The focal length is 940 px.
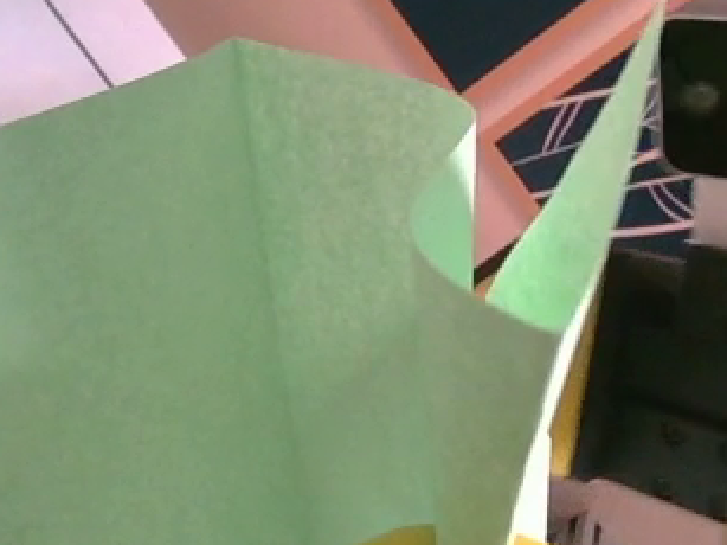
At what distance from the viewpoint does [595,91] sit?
63.0cm

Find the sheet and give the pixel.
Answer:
(46, 370)

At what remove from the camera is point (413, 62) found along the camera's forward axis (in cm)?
66.0

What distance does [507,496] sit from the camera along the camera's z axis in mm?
64

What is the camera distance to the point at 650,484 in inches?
9.48

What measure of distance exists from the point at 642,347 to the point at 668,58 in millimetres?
76

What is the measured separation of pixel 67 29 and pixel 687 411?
420 millimetres

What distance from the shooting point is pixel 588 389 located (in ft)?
0.767

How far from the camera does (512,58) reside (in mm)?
640

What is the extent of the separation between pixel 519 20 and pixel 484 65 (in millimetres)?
40

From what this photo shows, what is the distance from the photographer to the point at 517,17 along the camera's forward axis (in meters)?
0.630

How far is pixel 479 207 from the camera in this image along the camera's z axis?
678 millimetres

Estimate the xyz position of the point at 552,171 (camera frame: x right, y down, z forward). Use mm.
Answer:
(135, -72, 656)

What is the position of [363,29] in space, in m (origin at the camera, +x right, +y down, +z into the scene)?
(0.001, -0.172, 0.661)

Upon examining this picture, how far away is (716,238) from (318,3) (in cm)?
48.7
